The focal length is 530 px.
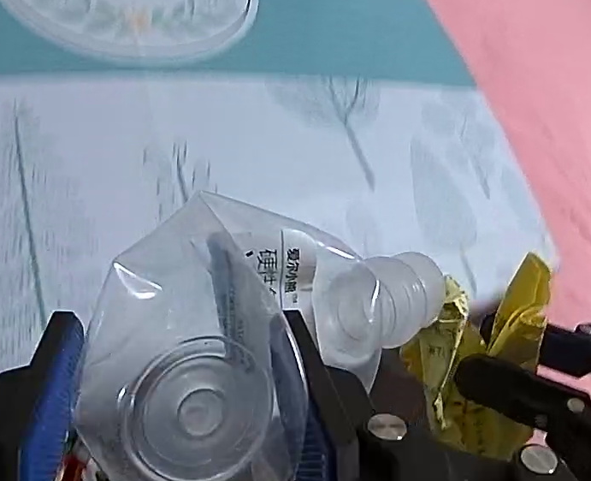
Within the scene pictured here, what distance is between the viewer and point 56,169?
247mm

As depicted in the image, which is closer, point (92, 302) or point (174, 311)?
point (174, 311)

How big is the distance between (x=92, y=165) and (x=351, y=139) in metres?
0.174

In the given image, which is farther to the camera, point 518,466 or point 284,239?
point 284,239

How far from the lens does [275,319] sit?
0.416 ft

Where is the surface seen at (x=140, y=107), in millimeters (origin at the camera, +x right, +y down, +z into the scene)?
(-87, -76, 286)

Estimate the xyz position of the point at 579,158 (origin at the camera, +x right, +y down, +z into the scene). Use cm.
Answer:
(50.3, -12.5, 82.1)

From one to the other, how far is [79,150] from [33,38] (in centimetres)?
8.4

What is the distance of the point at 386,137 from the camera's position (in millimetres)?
370

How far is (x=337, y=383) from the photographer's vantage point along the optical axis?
10.1cm

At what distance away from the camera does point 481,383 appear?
183mm

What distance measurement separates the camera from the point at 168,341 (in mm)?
130

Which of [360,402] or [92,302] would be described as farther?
[92,302]

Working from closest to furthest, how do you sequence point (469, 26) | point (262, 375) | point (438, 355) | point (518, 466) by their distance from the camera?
point (518, 466), point (262, 375), point (438, 355), point (469, 26)

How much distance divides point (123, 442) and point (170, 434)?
0.040ft

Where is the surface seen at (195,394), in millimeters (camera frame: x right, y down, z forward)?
(-23, 38, 124)

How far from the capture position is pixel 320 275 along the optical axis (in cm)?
17.0

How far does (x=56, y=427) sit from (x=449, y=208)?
329 mm

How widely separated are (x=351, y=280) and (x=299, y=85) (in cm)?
21.4

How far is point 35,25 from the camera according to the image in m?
0.274

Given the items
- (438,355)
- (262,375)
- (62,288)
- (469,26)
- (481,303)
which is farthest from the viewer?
(469,26)

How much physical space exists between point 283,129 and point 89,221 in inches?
5.46

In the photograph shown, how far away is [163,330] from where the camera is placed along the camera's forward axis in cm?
13.1
